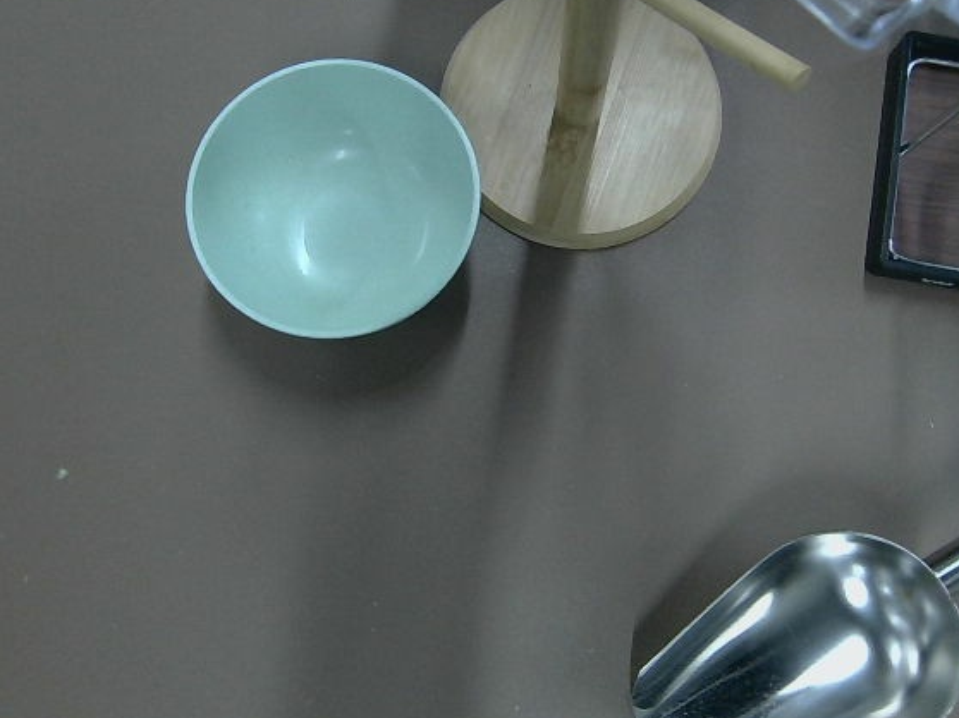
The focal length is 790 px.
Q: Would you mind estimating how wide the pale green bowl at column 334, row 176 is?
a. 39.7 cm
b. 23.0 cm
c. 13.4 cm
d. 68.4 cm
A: c. 13.4 cm
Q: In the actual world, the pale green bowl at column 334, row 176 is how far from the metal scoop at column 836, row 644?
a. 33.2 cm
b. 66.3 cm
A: a. 33.2 cm
